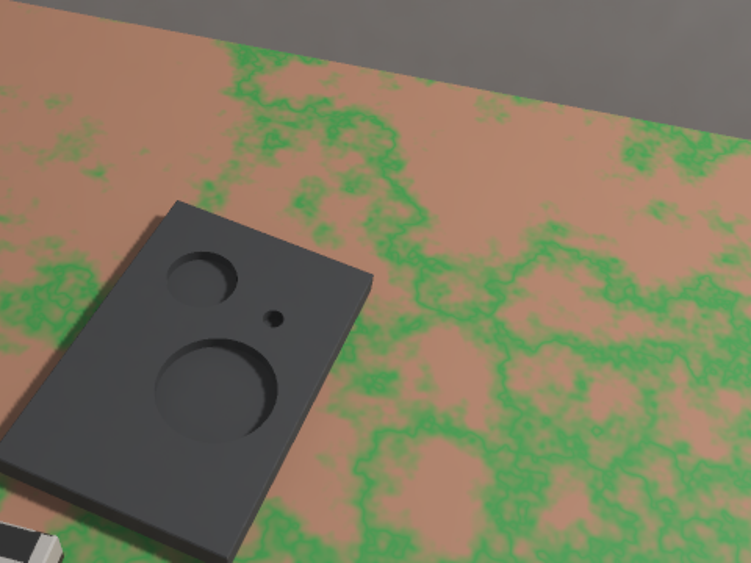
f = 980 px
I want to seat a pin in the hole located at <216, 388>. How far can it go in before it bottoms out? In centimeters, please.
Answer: roughly 0.6 centimeters
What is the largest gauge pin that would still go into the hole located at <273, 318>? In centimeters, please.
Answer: roughly 0.8 centimeters
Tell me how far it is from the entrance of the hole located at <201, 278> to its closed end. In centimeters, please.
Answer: roughly 0.5 centimeters
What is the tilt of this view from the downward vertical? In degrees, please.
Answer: roughly 38 degrees
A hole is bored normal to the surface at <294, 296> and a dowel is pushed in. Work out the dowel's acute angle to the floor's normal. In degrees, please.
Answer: roughly 0 degrees
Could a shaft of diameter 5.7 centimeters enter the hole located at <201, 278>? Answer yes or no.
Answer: no
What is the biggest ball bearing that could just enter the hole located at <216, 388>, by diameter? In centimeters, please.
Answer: roughly 4.4 centimeters
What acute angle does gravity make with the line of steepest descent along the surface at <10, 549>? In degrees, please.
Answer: roughly 90 degrees
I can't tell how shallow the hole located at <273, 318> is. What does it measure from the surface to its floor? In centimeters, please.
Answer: roughly 0.6 centimeters
